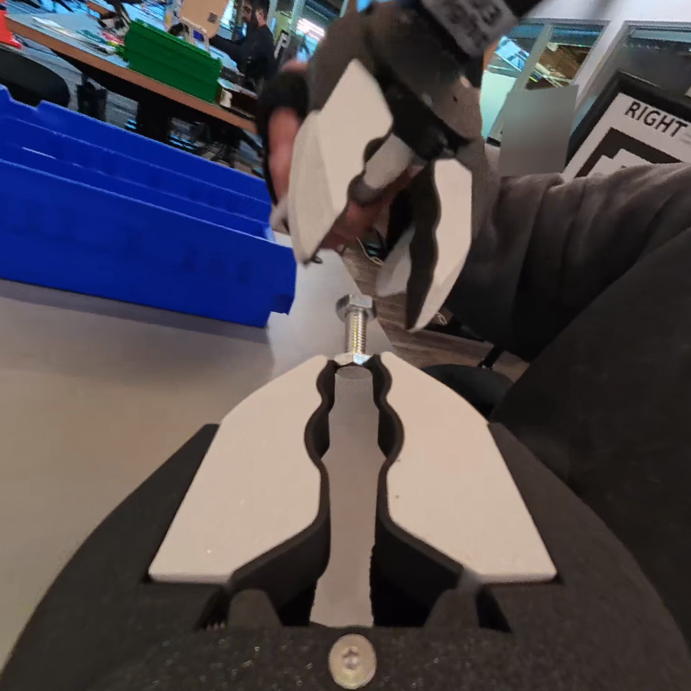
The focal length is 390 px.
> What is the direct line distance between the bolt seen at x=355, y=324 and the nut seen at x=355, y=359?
16 mm
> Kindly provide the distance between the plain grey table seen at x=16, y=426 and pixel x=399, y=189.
274 mm
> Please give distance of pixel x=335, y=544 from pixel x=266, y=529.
218 mm
